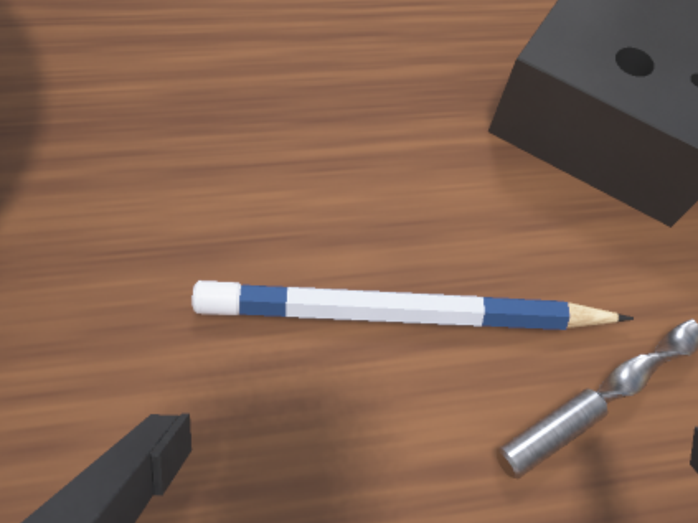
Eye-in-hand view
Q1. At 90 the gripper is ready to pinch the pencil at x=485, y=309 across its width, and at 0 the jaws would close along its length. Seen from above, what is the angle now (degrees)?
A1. 1 degree

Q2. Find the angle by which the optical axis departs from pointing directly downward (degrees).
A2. 29 degrees

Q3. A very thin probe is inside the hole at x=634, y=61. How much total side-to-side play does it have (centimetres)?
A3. 1.4 cm

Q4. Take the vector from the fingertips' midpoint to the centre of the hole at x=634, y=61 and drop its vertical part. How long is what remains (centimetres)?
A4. 15.4 cm

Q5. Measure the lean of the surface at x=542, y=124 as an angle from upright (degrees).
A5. 0 degrees

